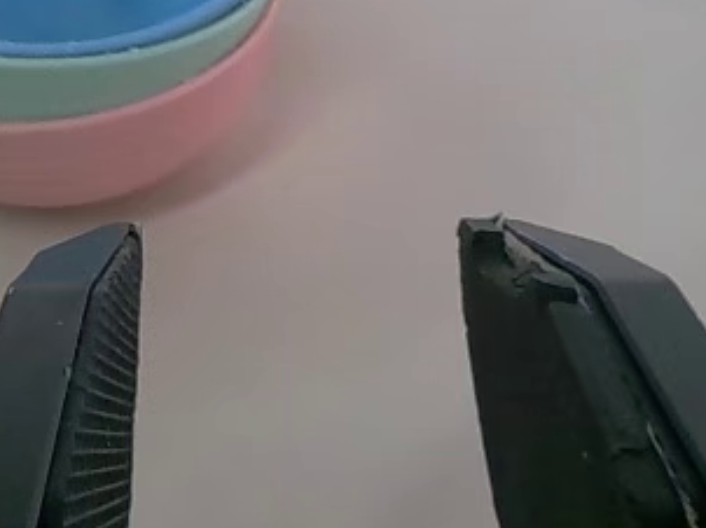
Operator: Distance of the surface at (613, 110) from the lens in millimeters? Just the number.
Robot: 323
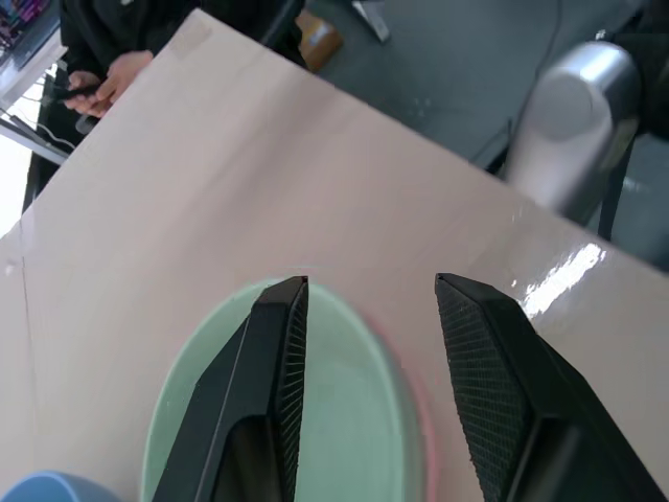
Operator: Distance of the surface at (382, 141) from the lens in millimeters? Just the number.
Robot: 279
